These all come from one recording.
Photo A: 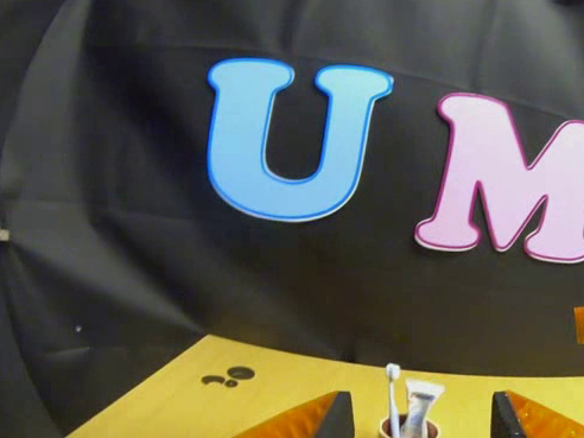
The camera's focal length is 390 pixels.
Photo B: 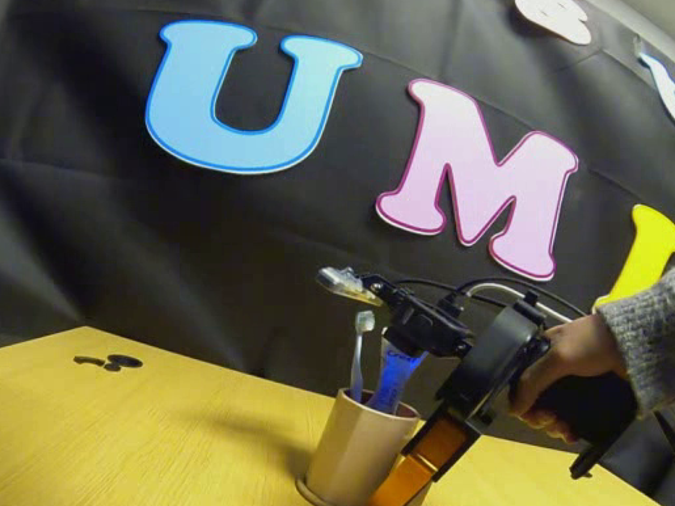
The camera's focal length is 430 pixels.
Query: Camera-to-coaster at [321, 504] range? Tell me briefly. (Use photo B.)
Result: Somewhere near 305 mm.
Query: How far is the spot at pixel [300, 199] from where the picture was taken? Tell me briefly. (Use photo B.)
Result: Somewhere near 652 mm.
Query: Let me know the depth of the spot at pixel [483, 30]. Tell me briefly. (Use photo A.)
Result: Depth: 554 mm.
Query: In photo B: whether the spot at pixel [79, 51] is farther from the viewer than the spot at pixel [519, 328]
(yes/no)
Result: Yes
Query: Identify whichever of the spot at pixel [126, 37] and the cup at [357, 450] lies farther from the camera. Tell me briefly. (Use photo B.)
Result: It would be the spot at pixel [126, 37].
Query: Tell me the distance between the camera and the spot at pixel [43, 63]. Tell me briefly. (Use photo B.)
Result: About 551 mm.
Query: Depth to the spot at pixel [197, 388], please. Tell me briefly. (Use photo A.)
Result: It's 623 mm away.
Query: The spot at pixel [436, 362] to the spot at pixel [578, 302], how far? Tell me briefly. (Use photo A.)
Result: The distance is about 341 mm.
